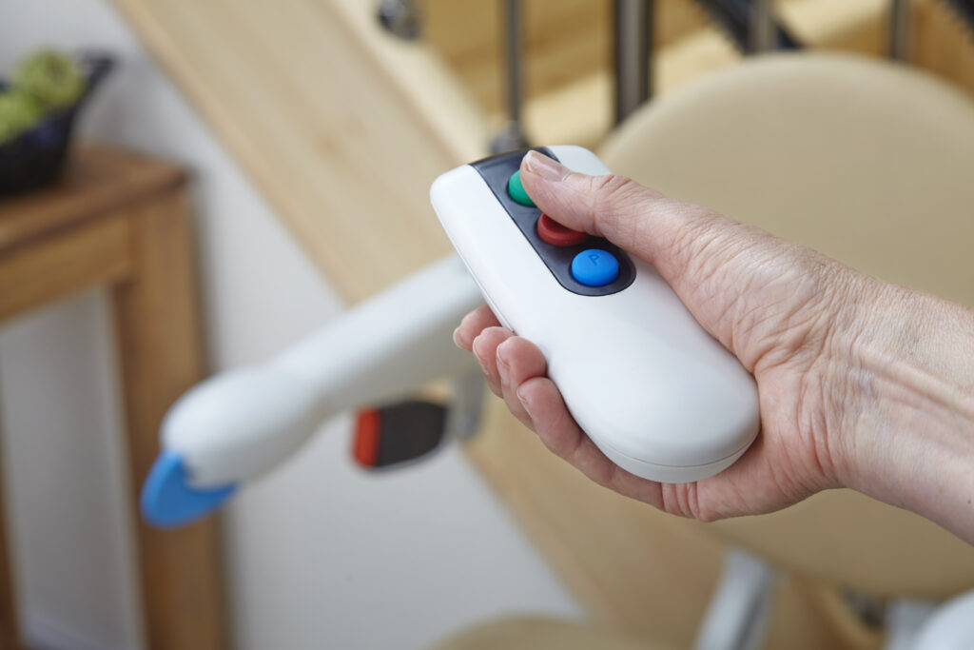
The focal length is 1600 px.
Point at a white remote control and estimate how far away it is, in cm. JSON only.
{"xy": [602, 325], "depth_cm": 51.9}
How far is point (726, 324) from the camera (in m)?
0.534
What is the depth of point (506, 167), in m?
0.559
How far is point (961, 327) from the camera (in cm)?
51.4
